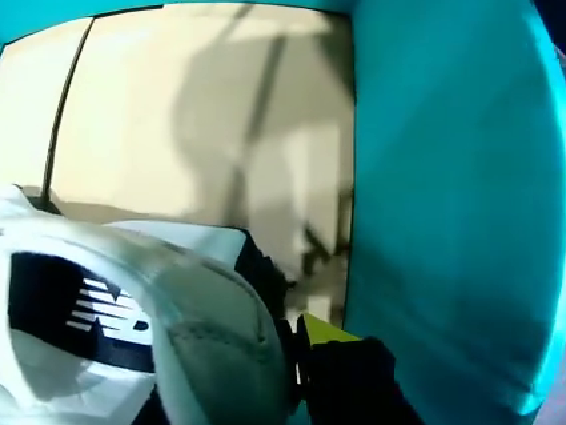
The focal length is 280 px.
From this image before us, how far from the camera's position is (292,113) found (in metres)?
0.167

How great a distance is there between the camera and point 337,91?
17.0 centimetres

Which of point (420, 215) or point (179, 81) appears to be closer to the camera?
point (420, 215)

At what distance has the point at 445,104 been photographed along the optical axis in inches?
3.03

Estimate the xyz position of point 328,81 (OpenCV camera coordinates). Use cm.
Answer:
(2.9, -8.6, 17.0)

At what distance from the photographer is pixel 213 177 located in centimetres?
16.0

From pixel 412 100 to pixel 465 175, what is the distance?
0.046 metres

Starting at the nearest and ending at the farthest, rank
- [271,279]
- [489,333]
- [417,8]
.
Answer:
[489,333] → [417,8] → [271,279]

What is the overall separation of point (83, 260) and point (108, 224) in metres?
0.094

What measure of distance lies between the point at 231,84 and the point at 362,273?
0.138m

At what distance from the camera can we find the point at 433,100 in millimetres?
84

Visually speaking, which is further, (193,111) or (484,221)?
(193,111)

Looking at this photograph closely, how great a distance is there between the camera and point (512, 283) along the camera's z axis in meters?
0.048

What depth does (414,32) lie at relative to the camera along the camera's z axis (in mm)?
90

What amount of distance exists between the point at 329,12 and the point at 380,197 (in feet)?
0.492

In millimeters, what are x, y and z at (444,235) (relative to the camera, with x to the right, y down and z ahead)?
(51, 7, 79)

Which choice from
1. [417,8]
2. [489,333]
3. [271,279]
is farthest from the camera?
[271,279]

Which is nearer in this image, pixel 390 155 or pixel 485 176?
pixel 485 176

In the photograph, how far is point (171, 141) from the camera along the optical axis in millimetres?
160

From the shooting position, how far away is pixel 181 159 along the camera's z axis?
16.0 cm

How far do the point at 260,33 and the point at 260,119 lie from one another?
0.221ft

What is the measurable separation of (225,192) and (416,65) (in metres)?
0.119

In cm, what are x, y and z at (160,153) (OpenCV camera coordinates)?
(-7.5, -3.6, 15.9)
